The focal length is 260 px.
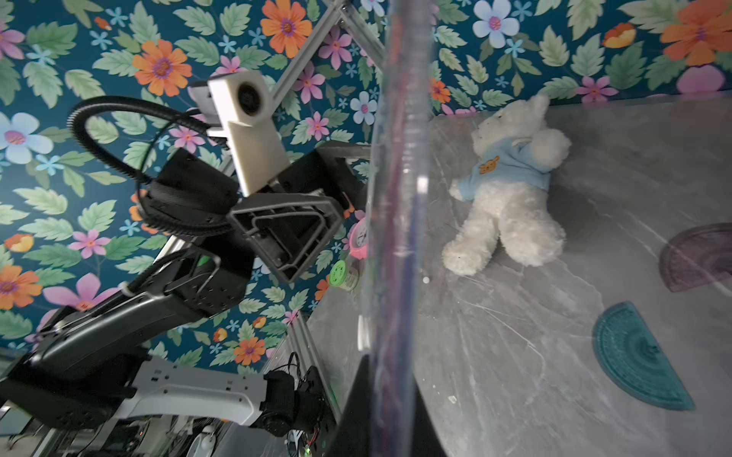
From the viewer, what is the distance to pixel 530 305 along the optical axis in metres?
0.37

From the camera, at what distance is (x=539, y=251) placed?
29.8 cm

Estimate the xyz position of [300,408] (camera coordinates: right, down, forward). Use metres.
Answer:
(-0.160, 0.358, 0.525)

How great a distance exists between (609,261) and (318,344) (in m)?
0.63

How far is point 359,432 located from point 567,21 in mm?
544

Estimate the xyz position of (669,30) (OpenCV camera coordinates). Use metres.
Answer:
(0.367, -0.226, 0.321)

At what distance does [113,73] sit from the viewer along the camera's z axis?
1.687ft

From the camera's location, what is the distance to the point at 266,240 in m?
0.18

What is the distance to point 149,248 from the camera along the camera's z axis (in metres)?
0.62

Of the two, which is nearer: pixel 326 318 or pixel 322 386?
pixel 322 386

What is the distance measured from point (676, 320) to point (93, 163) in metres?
0.97

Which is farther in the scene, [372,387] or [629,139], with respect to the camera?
[629,139]

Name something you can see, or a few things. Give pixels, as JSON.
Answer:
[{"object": "ruler", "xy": [397, 189]}]

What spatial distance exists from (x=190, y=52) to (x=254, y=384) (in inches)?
25.70

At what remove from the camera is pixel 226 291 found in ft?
0.88

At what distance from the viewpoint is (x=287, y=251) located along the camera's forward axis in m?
0.19

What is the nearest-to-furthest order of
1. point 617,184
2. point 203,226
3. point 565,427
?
point 203,226 < point 565,427 < point 617,184

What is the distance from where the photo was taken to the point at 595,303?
1.059 ft
